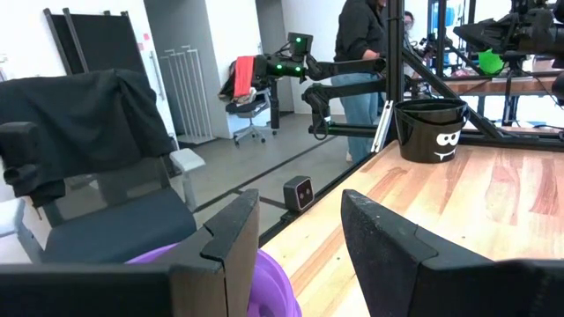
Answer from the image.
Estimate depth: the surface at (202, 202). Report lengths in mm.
2556 millimeters.
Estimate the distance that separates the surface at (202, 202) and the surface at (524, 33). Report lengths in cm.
My estimate is 243.0 centimeters.
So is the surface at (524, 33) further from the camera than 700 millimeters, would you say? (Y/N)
N.
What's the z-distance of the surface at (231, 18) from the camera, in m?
The camera is 3.930 meters from the surface at (231, 18).
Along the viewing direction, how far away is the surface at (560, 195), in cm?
Approximately 43.0 centimeters.
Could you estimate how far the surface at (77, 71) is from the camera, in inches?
The camera is 108.7 inches from the surface at (77, 71).
